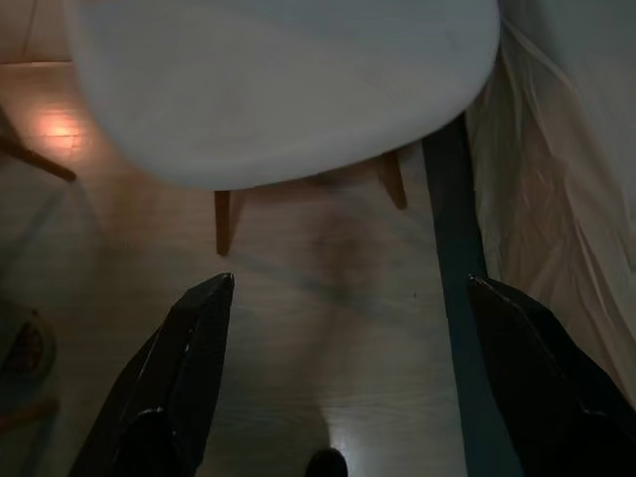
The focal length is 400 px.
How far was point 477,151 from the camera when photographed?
53.5 centimetres

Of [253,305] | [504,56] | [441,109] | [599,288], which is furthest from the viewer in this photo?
[253,305]

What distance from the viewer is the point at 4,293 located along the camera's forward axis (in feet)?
2.660

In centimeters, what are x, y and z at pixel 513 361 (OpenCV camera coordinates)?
(4.2, 2.7, 8.6)

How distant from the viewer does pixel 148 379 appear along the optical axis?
6.9 centimetres

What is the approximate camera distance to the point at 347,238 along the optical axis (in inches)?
30.73

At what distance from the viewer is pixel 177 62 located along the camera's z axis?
1.322 feet

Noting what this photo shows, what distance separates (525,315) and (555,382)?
1.5cm

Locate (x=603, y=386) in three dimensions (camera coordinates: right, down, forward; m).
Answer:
(0.049, 0.026, 0.069)

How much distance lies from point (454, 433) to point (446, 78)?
55.8 cm

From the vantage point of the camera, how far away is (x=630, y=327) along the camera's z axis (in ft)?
0.968

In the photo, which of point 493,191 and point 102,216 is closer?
point 493,191

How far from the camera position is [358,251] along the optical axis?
772mm

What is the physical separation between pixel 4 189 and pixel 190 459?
1.015 metres

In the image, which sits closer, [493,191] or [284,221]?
[493,191]

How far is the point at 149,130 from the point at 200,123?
0.048 m

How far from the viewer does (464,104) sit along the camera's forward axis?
0.379 metres

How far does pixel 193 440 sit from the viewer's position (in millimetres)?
74

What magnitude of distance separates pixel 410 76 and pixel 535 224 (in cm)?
19.5

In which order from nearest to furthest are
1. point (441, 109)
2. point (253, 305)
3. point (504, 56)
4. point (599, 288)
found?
point (599, 288)
point (441, 109)
point (504, 56)
point (253, 305)

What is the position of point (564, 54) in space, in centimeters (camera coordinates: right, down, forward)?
(22.8, -16.6, 36.7)

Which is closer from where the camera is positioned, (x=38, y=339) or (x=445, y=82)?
(x=445, y=82)

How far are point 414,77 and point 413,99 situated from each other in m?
0.025
